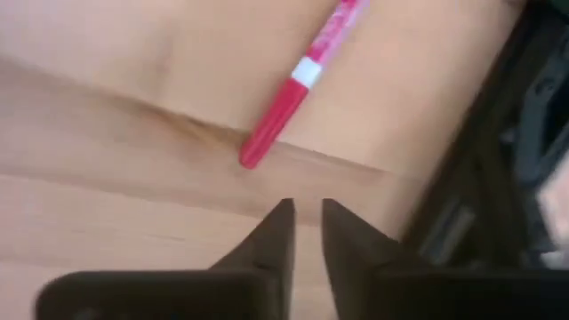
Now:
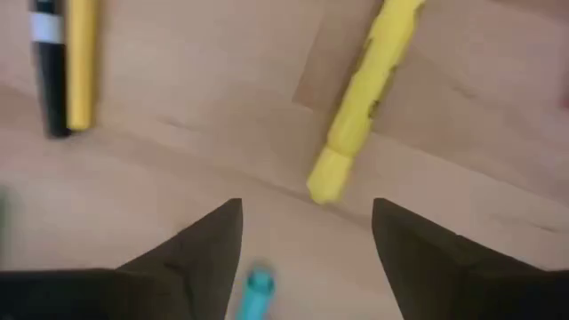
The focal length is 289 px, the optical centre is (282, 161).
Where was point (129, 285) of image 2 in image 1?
on the gripper
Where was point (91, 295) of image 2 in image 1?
on the gripper
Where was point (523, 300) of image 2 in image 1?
on the gripper
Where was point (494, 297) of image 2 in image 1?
on the gripper
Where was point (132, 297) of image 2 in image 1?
on the gripper
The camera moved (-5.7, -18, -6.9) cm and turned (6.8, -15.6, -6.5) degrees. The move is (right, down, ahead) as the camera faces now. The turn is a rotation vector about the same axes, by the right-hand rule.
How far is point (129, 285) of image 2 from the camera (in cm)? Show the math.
Same point in image 1: it moves with the camera, so can't triangulate
Depth ≈ 3.8 cm
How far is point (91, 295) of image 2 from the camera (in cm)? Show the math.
Same point in image 1: it moves with the camera, so can't triangulate
Depth ≈ 3.5 cm
